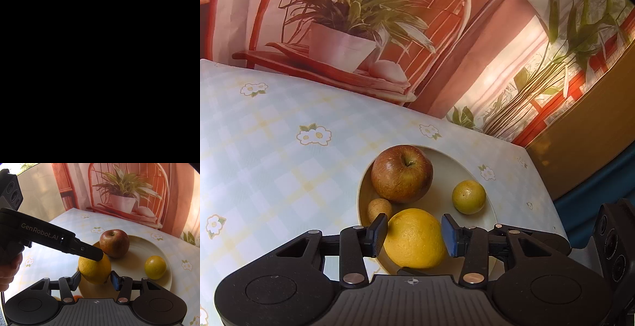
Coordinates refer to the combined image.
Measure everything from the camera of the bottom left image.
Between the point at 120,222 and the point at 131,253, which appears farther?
the point at 120,222

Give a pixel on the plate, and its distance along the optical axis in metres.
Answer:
[150,243], 0.202 metres

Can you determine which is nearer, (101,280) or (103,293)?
(101,280)

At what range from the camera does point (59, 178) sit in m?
0.490

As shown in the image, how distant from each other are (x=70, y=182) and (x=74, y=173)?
8.0cm

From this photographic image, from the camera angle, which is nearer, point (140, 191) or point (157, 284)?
point (157, 284)

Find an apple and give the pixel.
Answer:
(114,243)

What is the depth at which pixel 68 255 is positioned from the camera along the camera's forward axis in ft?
0.834

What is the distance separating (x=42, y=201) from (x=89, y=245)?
3.172ft

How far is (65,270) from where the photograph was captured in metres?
0.221

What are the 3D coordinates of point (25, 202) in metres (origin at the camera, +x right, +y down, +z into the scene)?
(-0.727, -0.499, 0.670)

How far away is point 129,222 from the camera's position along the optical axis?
335mm

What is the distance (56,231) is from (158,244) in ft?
0.874

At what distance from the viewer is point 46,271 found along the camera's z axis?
22.6cm

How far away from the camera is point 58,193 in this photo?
29.78 inches

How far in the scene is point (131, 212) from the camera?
40.4 cm

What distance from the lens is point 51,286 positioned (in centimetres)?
8.3

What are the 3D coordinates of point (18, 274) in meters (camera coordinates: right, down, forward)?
(-0.269, 0.081, 0.232)

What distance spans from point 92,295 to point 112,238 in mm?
115
